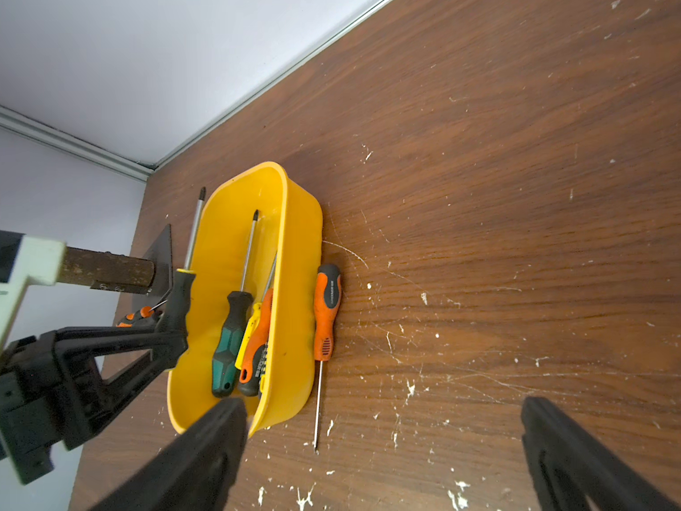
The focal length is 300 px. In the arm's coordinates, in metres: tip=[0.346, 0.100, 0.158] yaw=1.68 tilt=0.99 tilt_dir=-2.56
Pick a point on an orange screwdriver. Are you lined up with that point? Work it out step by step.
Orange screwdriver: at (327, 310)
Spot straight below the gripper: (490, 394)
Error right in the image ~ -0.136 m
Error up in the image ~ 0.062 m
Image right, in the arm's axes = (cos(yaw), sin(yaw)) = (cos(1.68), sin(1.68)) = (-0.109, 0.994)
Image up, in the arm's axes = (-sin(yaw), cos(yaw)) = (-0.994, -0.109)
Move = error right * image right + error up * image up = -0.136 * (-0.109, 0.994) + 0.062 * (-0.994, -0.109) = (-0.047, -0.142) m
Target = tip + move = (0.346, 0.100) + (-0.047, -0.142) = (0.299, -0.042) m
Length of the move = sqrt((-0.047)**2 + (-0.142)**2) = 0.150 m
Lined up (within 0.02 m)? 0.150 >= 0.02, so no
